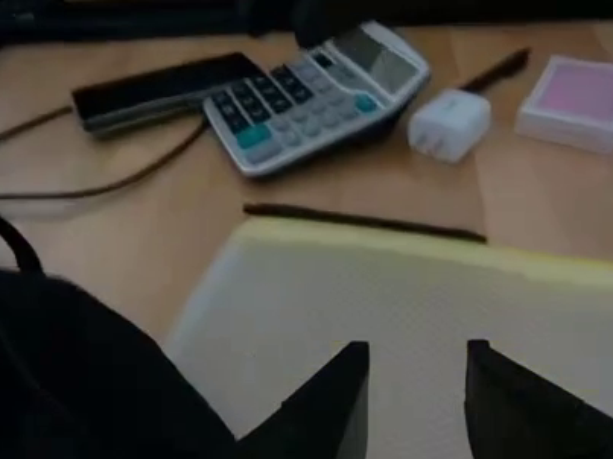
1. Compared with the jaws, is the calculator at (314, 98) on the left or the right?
Hmm, left.
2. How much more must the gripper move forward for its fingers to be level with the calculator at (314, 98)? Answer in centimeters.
Around 28 cm forward.
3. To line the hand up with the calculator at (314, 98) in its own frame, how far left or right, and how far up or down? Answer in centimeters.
Move the gripper 4 cm left and 6 cm up.
